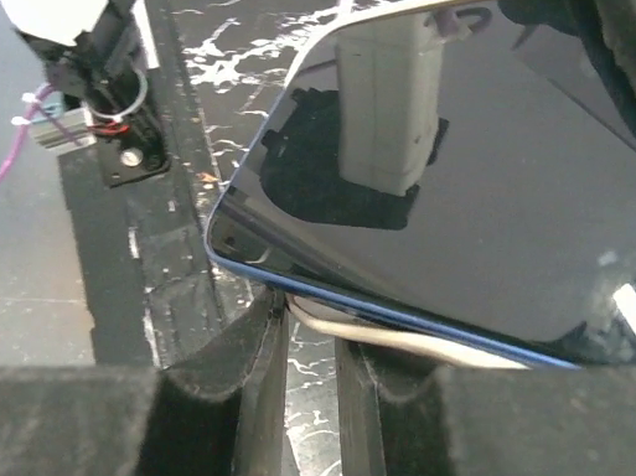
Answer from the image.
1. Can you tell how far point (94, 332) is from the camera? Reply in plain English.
448 millimetres, roughly.
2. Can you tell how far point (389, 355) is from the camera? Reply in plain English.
87 millimetres, roughly.
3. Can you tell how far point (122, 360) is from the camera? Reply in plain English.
439 millimetres, roughly.
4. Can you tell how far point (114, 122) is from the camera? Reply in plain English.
495 millimetres, roughly.
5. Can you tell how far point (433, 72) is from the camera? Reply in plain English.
95 millimetres, roughly.
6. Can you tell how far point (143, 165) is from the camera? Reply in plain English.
489 millimetres, roughly.
